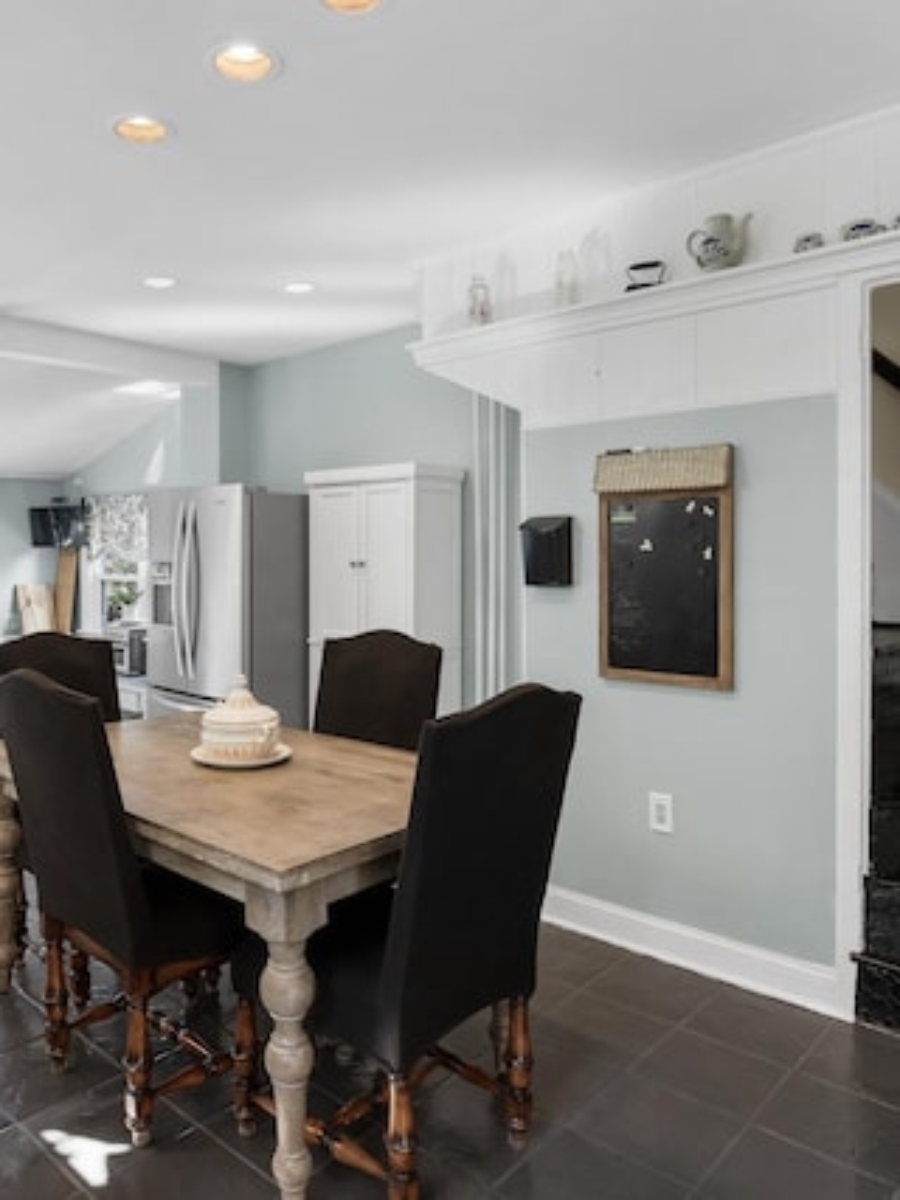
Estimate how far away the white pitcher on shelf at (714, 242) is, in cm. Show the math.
Opposite edges: (685, 242), (749, 242)
True span ≈ 19.8 cm
Span in the image = 749 - 685 = 64 px
Focal length ≈ 930 px
Distance from the camera = focal length × true span / span in the image = 930 × 19.8 / 64 = 287.7 cm
